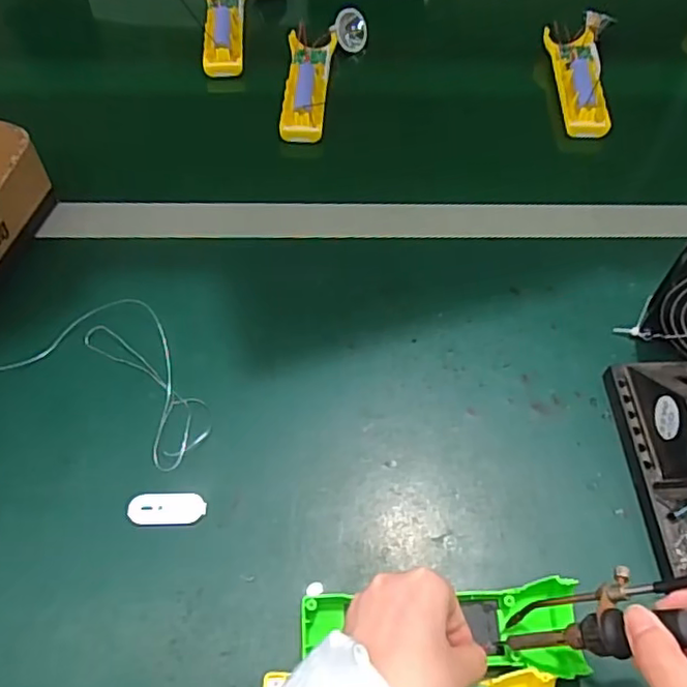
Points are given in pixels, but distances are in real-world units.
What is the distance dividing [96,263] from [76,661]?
313mm

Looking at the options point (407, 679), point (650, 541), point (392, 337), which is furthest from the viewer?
point (392, 337)

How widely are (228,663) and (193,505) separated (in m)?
0.10

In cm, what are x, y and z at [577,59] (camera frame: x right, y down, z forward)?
(25.1, -30.4, 67.3)

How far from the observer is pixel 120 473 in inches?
17.08

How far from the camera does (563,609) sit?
383 millimetres

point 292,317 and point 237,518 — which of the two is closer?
point 237,518

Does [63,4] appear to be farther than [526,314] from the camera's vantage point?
Yes

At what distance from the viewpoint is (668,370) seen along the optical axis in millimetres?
446

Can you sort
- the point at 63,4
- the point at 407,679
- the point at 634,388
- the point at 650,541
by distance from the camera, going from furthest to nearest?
the point at 63,4 → the point at 634,388 → the point at 650,541 → the point at 407,679

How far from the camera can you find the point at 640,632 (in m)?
0.28

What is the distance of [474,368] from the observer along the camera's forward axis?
1.575ft

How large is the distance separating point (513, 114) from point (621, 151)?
15.30 inches

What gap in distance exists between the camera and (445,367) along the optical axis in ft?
1.58

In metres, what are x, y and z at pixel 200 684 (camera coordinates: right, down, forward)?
(-0.084, 0.200, 0.369)

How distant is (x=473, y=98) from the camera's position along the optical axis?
74.0 cm

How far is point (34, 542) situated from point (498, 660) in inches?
11.72

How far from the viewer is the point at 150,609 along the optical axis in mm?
390

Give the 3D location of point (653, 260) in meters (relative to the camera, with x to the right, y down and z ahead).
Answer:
(0.262, -0.070, 0.531)

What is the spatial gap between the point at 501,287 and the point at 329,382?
16.8 centimetres

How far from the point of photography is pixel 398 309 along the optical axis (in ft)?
1.66

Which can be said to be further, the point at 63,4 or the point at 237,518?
the point at 63,4

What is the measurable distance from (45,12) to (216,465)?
1184mm
